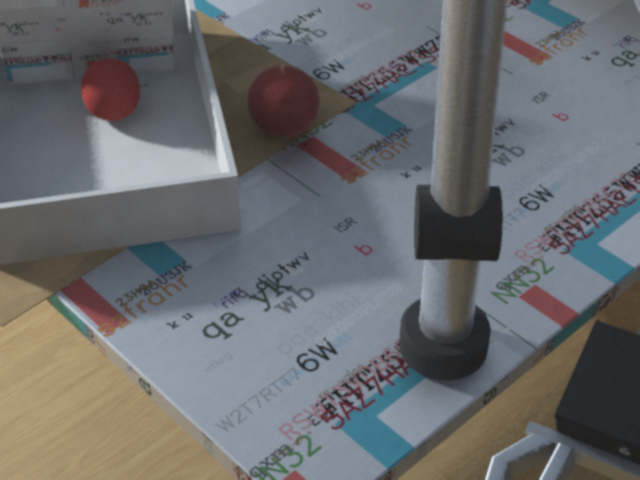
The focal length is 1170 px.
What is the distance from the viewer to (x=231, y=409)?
106.6 centimetres

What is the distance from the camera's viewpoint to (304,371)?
3.603 feet

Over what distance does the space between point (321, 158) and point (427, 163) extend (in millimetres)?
120

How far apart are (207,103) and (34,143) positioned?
0.202m

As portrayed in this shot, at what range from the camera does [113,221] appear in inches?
46.88

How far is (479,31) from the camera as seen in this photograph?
885 millimetres

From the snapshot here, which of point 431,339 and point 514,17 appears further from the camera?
point 514,17

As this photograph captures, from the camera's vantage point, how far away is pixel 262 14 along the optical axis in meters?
1.537

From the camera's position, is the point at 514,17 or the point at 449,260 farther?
the point at 514,17

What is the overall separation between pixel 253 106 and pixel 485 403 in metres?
0.436

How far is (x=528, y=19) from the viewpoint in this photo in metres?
1.529

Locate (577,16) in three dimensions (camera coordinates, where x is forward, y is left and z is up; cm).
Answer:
(153.4, -33.7, 29.3)

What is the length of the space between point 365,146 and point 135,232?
0.293 meters

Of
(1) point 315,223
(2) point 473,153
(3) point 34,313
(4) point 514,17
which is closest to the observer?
(2) point 473,153

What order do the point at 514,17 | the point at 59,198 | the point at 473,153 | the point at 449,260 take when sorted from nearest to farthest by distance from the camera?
1. the point at 473,153
2. the point at 449,260
3. the point at 59,198
4. the point at 514,17

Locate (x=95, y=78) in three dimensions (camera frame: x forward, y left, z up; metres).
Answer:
(1.317, 0.252, 0.182)

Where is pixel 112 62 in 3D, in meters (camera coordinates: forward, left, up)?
(1.328, 0.235, 0.201)

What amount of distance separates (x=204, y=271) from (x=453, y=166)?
344 millimetres

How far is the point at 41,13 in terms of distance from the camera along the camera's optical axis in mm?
1295

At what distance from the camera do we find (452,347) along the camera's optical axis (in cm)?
107.4

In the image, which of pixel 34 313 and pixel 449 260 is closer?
pixel 449 260

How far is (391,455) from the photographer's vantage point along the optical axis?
3.376ft

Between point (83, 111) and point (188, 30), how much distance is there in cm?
18.7
